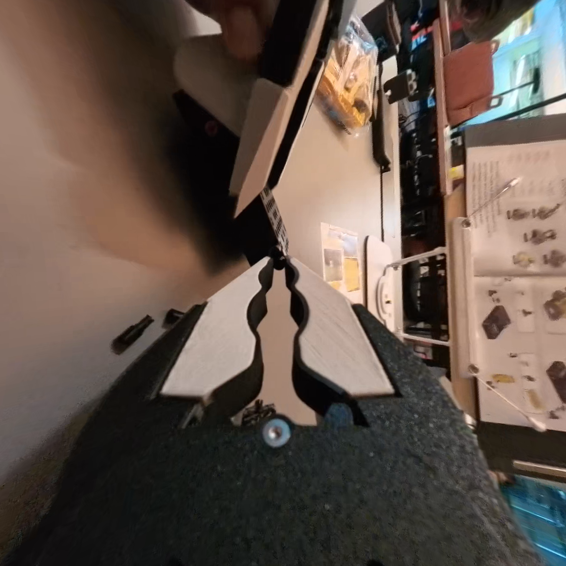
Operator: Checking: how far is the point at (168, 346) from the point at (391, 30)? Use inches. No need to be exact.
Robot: 24 inches.
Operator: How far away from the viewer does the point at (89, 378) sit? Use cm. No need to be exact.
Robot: 11 centimeters.
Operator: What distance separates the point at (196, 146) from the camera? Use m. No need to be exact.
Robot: 0.16 meters.
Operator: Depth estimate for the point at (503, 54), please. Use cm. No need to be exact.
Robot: 405 centimeters.
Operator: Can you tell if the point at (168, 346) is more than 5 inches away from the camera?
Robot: No.
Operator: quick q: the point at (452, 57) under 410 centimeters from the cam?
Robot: Yes.
